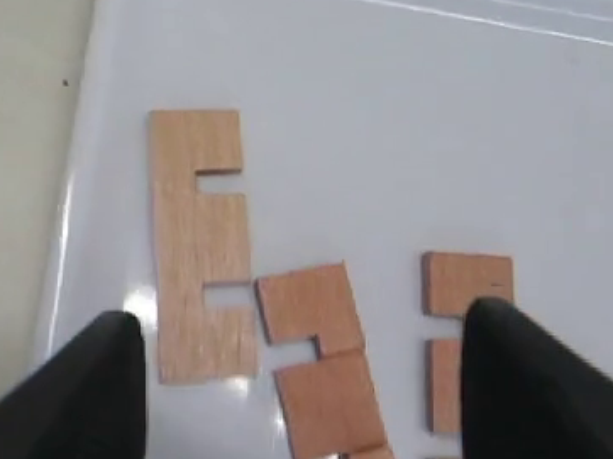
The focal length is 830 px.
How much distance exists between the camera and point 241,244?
0.237 meters

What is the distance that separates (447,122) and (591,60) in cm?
5.8

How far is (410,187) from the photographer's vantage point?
25.6 centimetres

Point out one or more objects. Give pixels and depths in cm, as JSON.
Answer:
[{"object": "tray", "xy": [410, 53], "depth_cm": 26.6}, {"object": "sticks", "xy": [200, 248], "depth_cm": 23.4}]

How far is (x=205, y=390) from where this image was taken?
0.757 ft

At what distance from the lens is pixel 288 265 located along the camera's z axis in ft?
0.796

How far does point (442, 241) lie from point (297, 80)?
2.61 inches

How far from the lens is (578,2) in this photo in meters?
0.279

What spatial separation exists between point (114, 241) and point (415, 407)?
0.319 feet

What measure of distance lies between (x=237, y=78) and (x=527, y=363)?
17.1cm

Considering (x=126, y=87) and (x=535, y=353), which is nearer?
(x=535, y=353)

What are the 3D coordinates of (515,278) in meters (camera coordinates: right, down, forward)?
(0.063, 0.015, 0.258)

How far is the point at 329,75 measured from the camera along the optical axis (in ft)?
0.847

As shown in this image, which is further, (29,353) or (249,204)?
(249,204)

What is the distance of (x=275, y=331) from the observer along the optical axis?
0.234 metres

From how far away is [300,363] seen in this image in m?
0.238

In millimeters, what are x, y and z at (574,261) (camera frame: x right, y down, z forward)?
(83, 10, 264)
